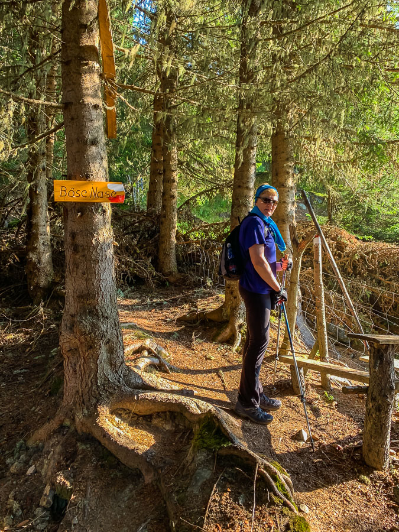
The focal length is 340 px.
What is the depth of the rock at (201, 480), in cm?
268.4
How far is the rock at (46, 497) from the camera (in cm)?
309.0
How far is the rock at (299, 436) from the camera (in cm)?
360.4
